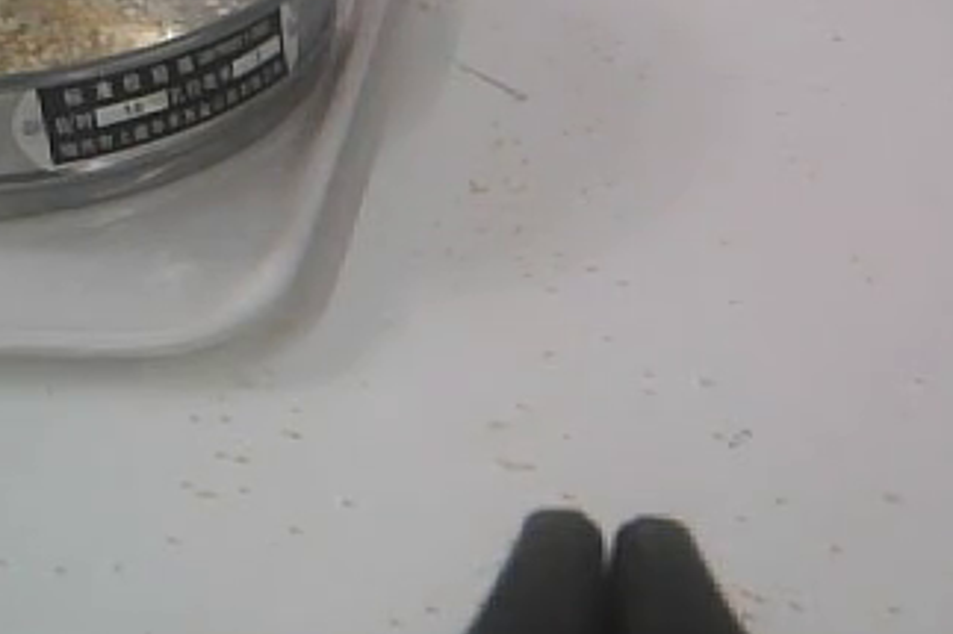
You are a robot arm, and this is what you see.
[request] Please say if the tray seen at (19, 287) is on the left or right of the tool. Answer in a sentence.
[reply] To bring the tool in line with the tray seen at (19, 287), nudge it left.
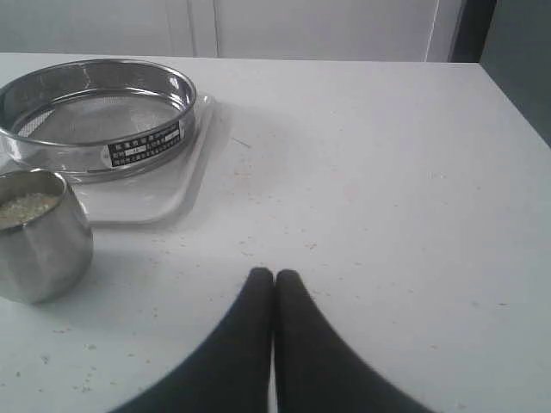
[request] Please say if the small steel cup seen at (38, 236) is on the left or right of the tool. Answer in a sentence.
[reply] To bring the tool in line with the small steel cup seen at (38, 236), nudge it left.
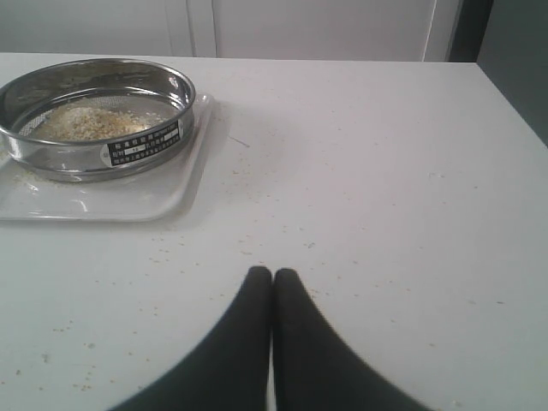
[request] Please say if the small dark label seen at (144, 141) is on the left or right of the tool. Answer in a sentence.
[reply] To bring the tool in line with the small dark label seen at (144, 141), nudge it left.
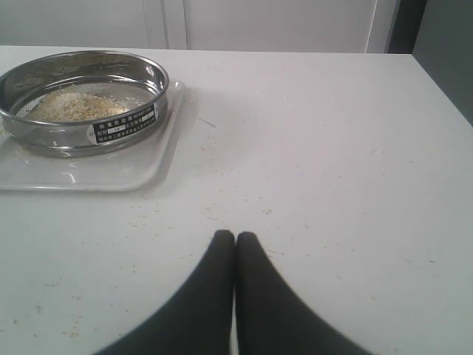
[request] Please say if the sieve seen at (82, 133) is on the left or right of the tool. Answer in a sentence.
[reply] To bring the tool in line with the sieve seen at (82, 133), nudge it left.
